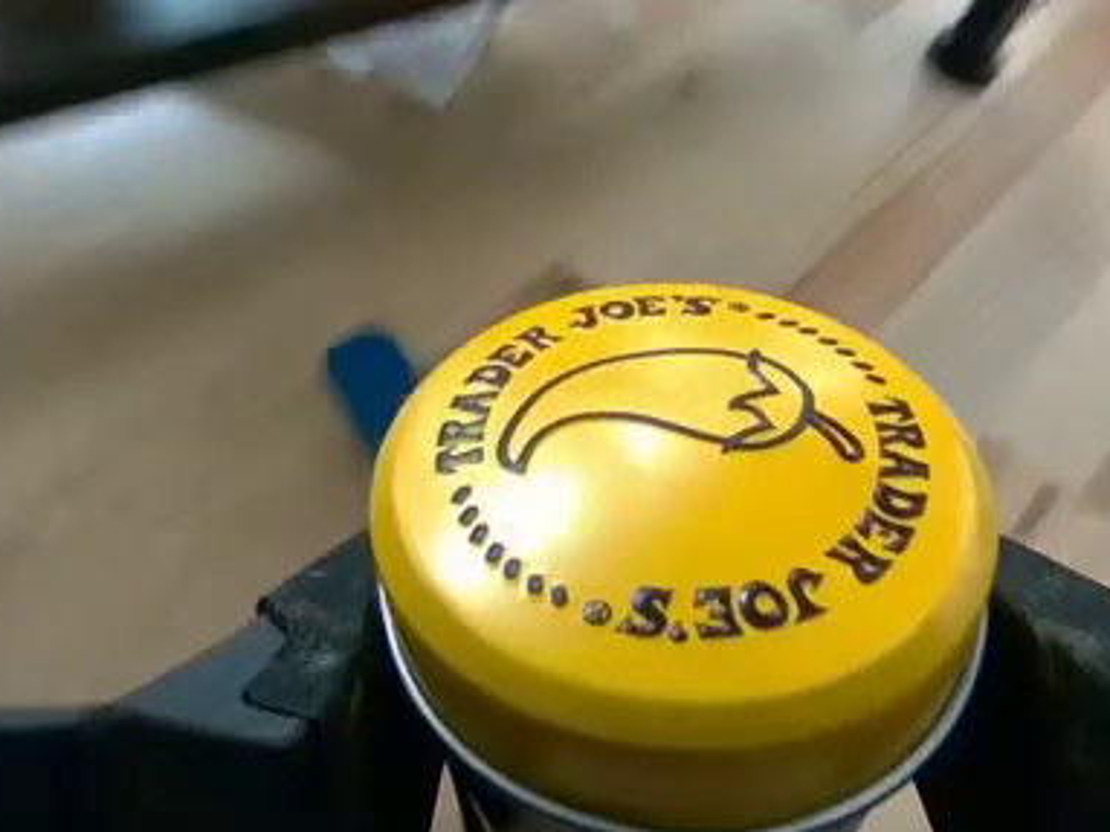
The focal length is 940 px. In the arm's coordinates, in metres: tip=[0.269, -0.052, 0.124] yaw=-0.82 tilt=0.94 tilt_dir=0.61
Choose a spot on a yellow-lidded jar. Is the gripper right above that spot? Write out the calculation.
Yellow-lidded jar: at (682, 534)
Spot straight below the gripper: (651, 531)
Error right in the picture ≈ -0.009 m, after correcting for the viewing angle (in raw pixels, the point is right of the landing spot)
Error up in the picture ≈ -0.017 m
Picture right, in the arm's axes = (cos(yaw), sin(yaw)) = (cos(-0.82), sin(-0.82)) = (0.682, -0.731)
Picture up, in the arm's axes = (-sin(yaw), cos(yaw)) = (0.731, 0.682)
Move = error right × picture right + error up × picture up = -0.009 × (0.682, -0.731) + (-0.017) × (0.731, 0.682) = (-0.019, -0.005) m
Goal = tip + move = (0.269, -0.052) + (-0.019, -0.005) = (0.250, -0.057) m
Length of the move = √((-0.019)² + (-0.005)²) = 0.01965 m
Lined up (within 0.02 m)? 0.01965 < 0.02, so yes
